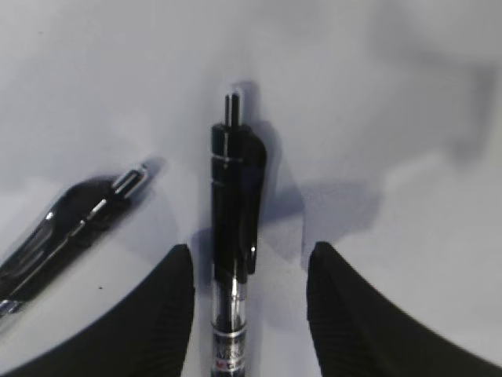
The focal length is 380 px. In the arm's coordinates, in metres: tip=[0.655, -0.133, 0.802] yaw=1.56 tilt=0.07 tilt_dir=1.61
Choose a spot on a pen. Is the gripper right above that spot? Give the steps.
Pen: pixel (239, 153)
Where the gripper would land: (248, 254)
Gap right in the image ~ -0.002 m
Gap up in the image ~ 0.034 m
Image right, in the arm's axes = (cos(yaw), sin(yaw)) = (cos(1.56), sin(1.56)) = (0.011, 1.000)
Image up, in the arm's axes = (-sin(yaw), cos(yaw)) = (-1.000, 0.011)
Move = gap right * image right + gap up * image up = -0.002 * (0.011, 1.000) + 0.034 * (-1.000, 0.011) = (-0.034, -0.002) m
Target = tip + move = (0.655, -0.133) + (-0.034, -0.002) = (0.621, -0.135) m
Length of the move = sqrt((-0.034)**2 + (-0.002)**2) = 0.034 m
Lined up (within 0.02 m)? 0.034 >= 0.02, so no
